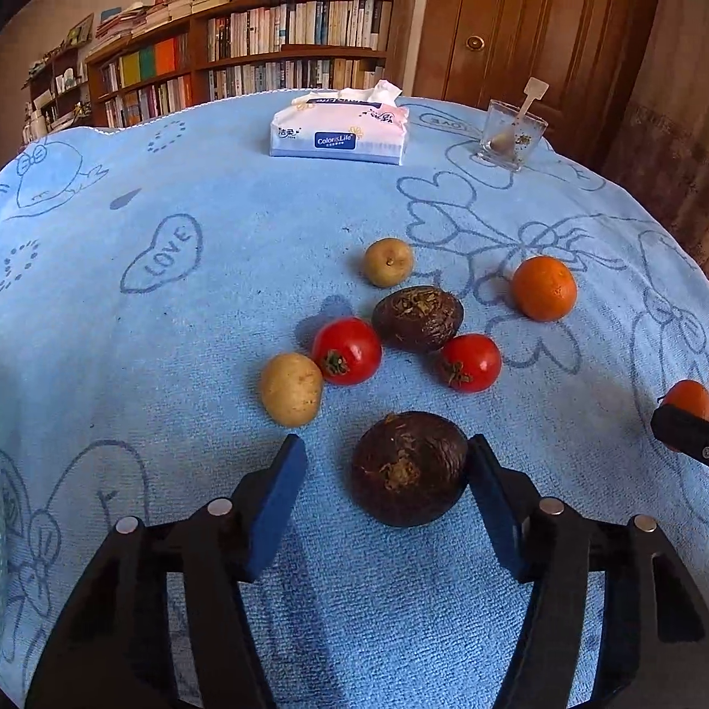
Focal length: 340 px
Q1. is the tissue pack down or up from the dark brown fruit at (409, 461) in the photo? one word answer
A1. Up

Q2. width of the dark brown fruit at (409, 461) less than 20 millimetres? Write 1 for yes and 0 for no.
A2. 0

